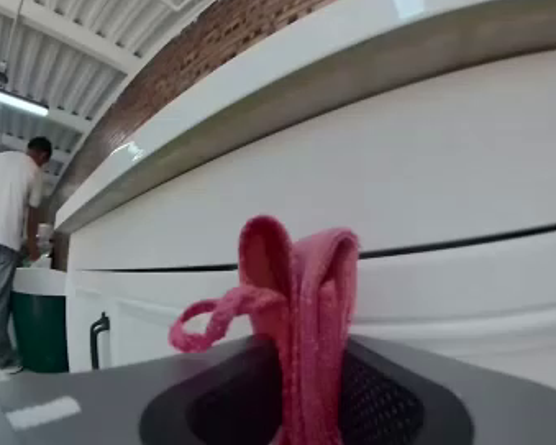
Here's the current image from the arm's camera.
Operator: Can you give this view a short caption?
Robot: Gripping a cloth beside white cabinets
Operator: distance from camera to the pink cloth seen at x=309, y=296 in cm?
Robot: 9.2 cm.
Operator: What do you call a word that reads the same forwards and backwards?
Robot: A palindrome
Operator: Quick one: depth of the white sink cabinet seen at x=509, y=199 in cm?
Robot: 7.9 cm.
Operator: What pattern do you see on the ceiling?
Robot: Parallel corrugated ridges
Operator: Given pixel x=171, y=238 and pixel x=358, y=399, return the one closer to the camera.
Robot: Pixel x=358, y=399.
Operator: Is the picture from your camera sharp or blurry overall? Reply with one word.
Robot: Blurry
